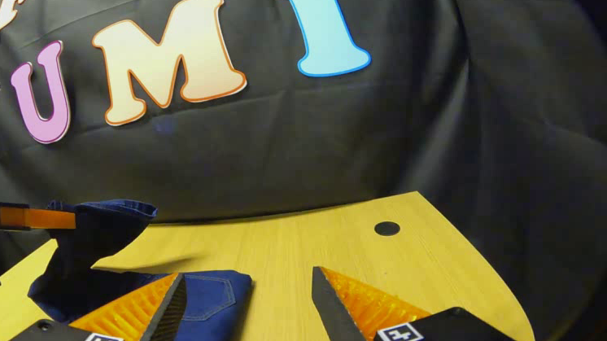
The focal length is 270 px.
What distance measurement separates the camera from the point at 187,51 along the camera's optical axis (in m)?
0.48

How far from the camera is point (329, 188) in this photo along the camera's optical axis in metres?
0.63

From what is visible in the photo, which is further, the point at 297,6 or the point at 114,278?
the point at 297,6

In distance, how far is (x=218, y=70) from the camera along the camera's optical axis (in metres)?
0.50

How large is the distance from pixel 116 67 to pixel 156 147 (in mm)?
255

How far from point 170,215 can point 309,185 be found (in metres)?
0.37

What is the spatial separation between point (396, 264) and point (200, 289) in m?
0.33

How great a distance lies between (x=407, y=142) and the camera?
2.055 ft

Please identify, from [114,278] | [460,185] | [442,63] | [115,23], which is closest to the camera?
[114,278]

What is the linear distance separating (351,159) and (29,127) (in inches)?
36.28

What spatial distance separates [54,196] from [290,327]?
0.81m

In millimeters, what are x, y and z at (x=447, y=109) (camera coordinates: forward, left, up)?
(621, -410, 180)

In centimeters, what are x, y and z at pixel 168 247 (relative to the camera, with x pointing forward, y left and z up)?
(51.5, 29.9, -20.7)

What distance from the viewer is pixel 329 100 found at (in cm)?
55.0

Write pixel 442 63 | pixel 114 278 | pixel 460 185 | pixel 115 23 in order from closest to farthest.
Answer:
pixel 114 278
pixel 115 23
pixel 442 63
pixel 460 185

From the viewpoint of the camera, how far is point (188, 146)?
537mm

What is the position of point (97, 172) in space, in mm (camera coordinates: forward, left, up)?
(524, 533, -12)

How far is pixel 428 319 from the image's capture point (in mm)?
80

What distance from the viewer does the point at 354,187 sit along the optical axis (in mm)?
642

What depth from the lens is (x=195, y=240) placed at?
1.780 feet

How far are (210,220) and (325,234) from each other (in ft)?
1.00

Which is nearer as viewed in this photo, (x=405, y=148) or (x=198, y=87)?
(x=198, y=87)
